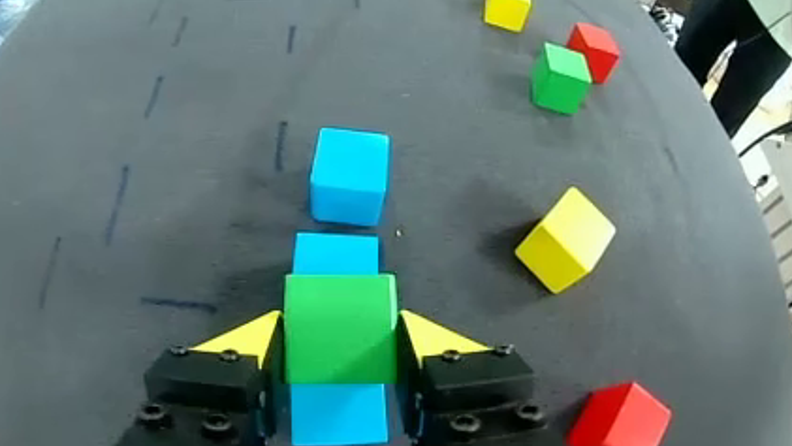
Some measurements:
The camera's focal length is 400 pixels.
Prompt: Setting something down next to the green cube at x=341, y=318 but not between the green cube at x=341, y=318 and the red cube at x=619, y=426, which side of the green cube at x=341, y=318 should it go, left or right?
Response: left

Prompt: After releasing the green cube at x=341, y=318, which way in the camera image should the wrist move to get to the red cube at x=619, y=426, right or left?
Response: right

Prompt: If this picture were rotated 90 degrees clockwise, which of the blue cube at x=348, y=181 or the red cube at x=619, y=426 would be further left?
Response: the red cube

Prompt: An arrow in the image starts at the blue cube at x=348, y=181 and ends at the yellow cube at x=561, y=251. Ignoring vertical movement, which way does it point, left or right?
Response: right

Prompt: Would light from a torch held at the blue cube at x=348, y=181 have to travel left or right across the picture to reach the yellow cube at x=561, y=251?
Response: right

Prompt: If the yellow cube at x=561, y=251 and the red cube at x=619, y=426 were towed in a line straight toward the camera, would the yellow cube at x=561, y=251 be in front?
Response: no

